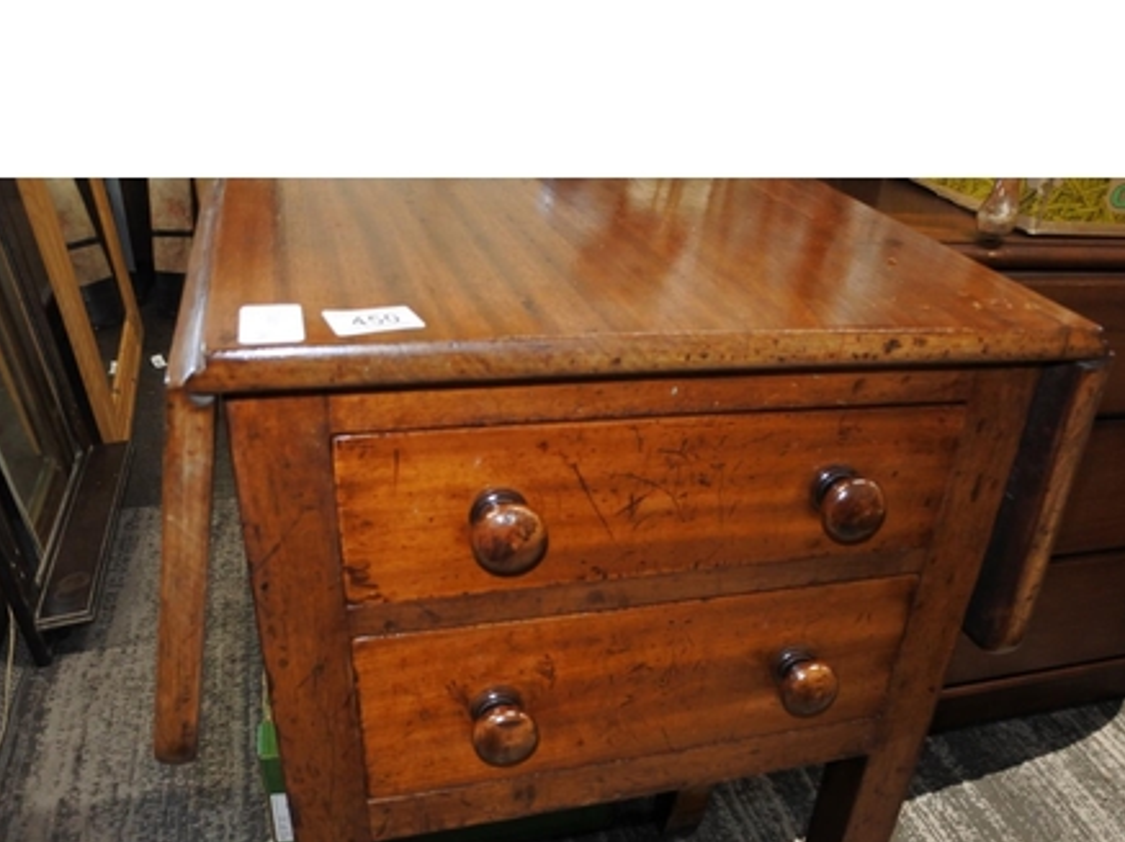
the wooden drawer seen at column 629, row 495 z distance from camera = 82.0 centimeters
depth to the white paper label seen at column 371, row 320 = 74.8 centimeters
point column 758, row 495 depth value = 84.8 centimeters
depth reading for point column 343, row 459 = 75.7 centimeters
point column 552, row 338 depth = 75.1 centimeters
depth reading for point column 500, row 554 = 78.5 centimeters
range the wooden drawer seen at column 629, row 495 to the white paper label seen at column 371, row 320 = 17.3 centimeters
